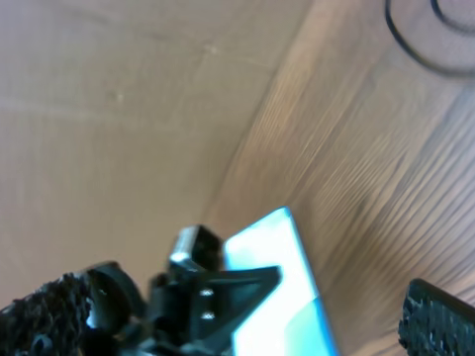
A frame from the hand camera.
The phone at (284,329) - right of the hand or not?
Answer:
Yes.
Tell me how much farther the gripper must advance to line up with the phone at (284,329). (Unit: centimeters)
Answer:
10 centimeters ahead.
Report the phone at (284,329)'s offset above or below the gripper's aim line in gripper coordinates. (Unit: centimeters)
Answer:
Move the gripper 13 centimeters down.
